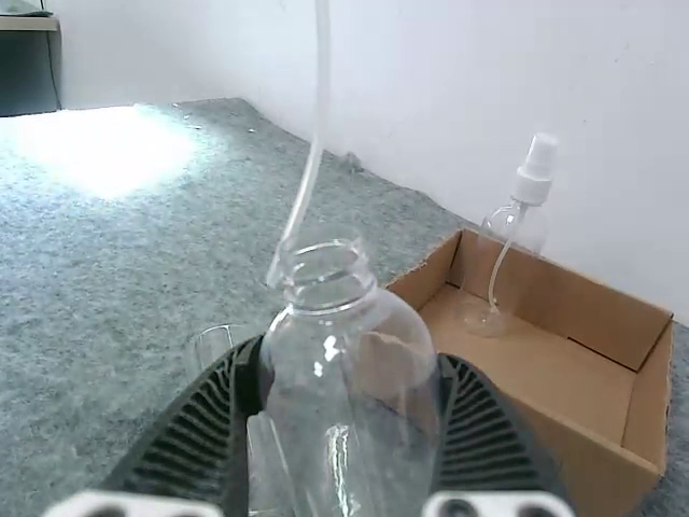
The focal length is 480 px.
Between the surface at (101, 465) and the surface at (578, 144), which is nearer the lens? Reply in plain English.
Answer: The surface at (101, 465), it seems.
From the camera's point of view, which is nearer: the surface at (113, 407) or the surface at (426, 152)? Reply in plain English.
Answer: It's the surface at (113, 407).
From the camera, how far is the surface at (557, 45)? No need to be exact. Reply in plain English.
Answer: The depth is 0.44m.
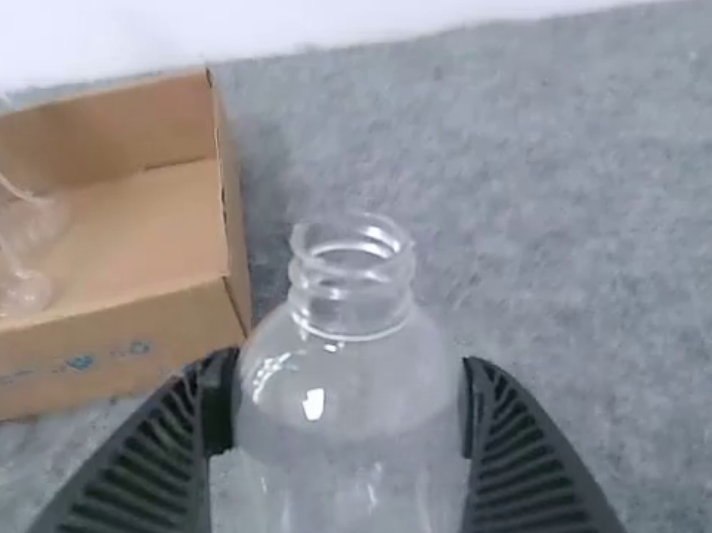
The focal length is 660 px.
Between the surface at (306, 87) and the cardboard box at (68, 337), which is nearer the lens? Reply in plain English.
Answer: The cardboard box at (68, 337), it seems.
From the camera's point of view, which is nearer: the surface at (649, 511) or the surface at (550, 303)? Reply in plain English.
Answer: It's the surface at (649, 511).
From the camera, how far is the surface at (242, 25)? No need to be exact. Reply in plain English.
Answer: The depth is 0.45m.
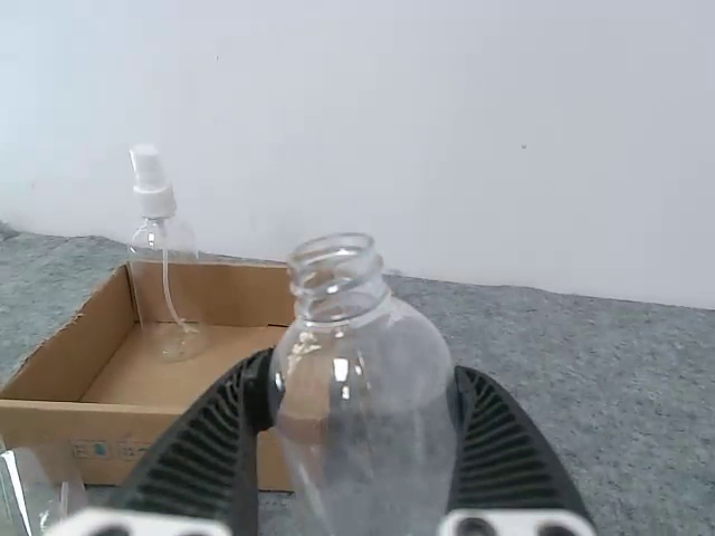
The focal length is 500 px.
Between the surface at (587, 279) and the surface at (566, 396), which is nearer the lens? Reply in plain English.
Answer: The surface at (566, 396), it seems.
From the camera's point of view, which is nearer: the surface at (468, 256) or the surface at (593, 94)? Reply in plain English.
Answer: It's the surface at (593, 94).
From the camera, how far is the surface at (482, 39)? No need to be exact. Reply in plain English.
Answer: The depth is 0.43m.
